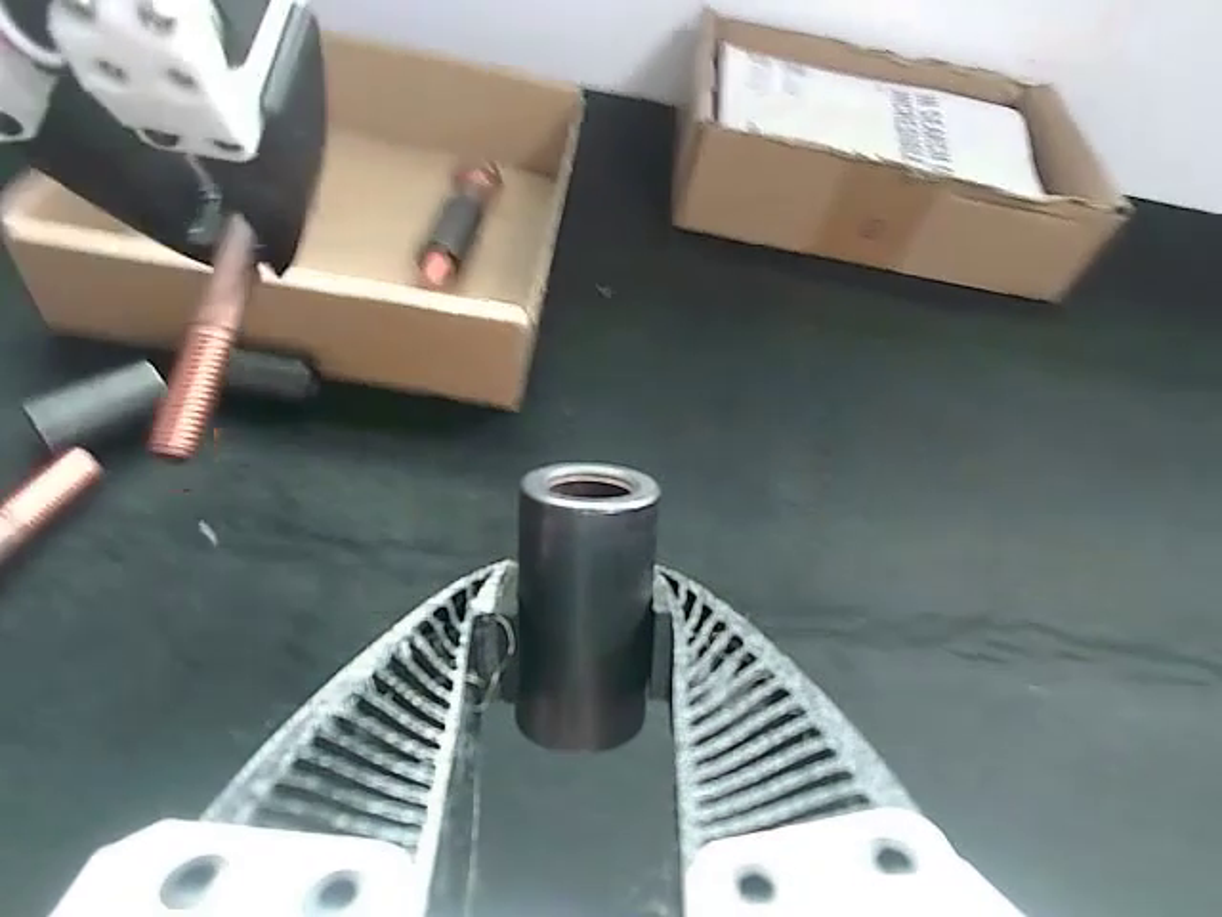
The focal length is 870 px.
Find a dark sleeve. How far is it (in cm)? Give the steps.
Pixel: (589, 575)
Opposite edges: (518, 600), (655, 614)
Size in the image = √((655 − 518)² + (614 − 600)²) = 138 px
Real size ≈ 1.9 cm
Depth = focal length × real size ÷ size in the image = 870 × 1.9 ÷ 138 = 12.0 cm
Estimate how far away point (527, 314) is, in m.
0.29
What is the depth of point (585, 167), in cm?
43.8
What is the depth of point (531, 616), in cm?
11.7
